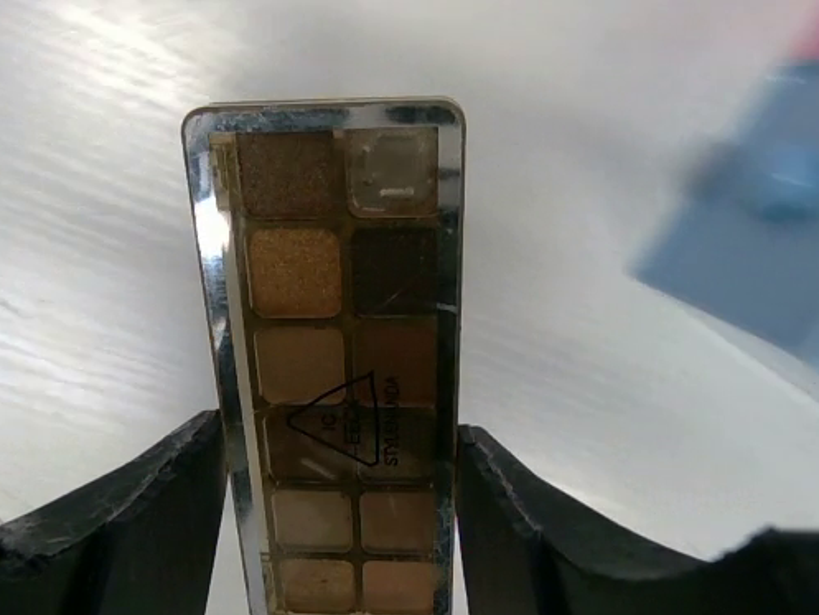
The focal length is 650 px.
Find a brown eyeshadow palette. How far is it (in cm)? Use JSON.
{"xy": [328, 203], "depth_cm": 12.6}
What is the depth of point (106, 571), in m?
0.08
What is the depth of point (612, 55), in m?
0.18
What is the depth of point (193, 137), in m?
0.12
